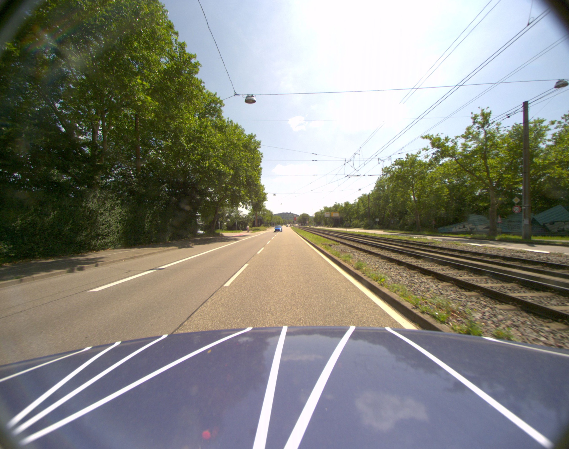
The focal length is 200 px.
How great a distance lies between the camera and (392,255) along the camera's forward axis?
416 inches

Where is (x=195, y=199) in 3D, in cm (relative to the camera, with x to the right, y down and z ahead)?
(-986, -295, 2190)

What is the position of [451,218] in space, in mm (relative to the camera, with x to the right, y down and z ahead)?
(31357, -1597, 37838)

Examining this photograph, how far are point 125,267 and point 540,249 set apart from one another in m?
23.6

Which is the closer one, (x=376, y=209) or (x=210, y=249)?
(x=210, y=249)

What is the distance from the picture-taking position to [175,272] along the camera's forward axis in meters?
7.63

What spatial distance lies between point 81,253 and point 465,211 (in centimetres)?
5137

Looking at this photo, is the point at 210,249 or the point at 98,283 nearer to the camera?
the point at 98,283

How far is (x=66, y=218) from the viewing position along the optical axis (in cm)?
1070

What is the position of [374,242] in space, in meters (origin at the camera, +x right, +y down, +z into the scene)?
(7.51, 1.34, 16.96)

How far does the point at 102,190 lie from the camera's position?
13583mm

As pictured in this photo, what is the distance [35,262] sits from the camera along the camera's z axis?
31.1 feet

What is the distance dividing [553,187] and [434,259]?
124ft

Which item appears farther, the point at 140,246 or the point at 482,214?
the point at 482,214

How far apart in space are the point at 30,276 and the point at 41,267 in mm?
2051

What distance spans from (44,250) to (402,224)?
62878 millimetres

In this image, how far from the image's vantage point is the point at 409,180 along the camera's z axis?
31.4 metres

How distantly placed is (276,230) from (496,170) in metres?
35.1

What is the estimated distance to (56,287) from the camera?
6.24 meters

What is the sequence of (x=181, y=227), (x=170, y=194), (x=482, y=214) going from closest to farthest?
(x=170, y=194)
(x=181, y=227)
(x=482, y=214)

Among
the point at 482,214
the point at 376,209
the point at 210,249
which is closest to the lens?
the point at 210,249

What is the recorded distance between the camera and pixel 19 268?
8285 millimetres

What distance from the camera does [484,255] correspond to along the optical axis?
9.61m
